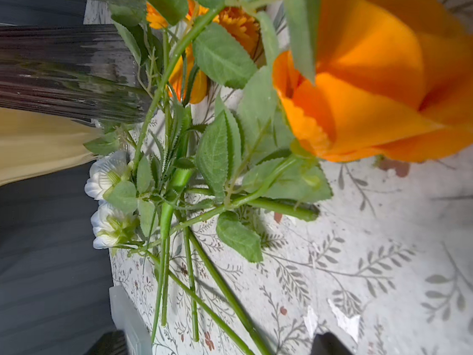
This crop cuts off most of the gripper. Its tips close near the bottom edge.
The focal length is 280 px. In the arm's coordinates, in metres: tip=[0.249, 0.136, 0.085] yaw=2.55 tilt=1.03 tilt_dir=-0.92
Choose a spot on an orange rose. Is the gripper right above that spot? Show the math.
Orange rose: at (389, 68)
Spot straight below the gripper: (364, 280)
Gap right in the image ≈ 0.027 m
Gap up in the image ≈ 0.082 m
Image right, in the arm's axes = (cos(yaw), sin(yaw)) = (cos(2.55), sin(2.55)) = (-0.830, 0.558)
Image up, in the arm's axes = (-sin(yaw), cos(yaw)) = (-0.558, -0.830)
Move = gap right × image right + gap up × image up = 0.027 × (-0.830, 0.558) + 0.082 × (-0.558, -0.830) = (-0.068, -0.053) m
Goal = tip + move = (0.249, 0.136) + (-0.068, -0.053) = (0.181, 0.083) m
Length of the move = √((-0.068)² + (-0.053)²) = 0.086 m
Lined up (within 0.02 m)? 0.086 ≥ 0.02, so no
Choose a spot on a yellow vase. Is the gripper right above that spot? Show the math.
Yellow vase: at (4, 147)
Spot straight below the gripper: (364, 280)
Gap right in the image ≈ -0.414 m
Gap up in the image ≈ 0.041 m
Image right, in the arm's axes = (cos(yaw), sin(yaw)) = (cos(2.55), sin(2.55)) = (-0.830, 0.558)
Image up, in the arm's axes = (-sin(yaw), cos(yaw)) = (-0.558, -0.830)
Move = gap right × image right + gap up × image up = -0.414 × (-0.830, 0.558) + 0.041 × (-0.558, -0.830) = (0.321, -0.265) m
Goal = tip + move = (0.249, 0.136) + (0.321, -0.265) = (0.570, -0.129) m
Length of the move = √(0.321² + (-0.265)²) = 0.416 m
Lined up (within 0.02 m)? 0.416 ≥ 0.02, so no
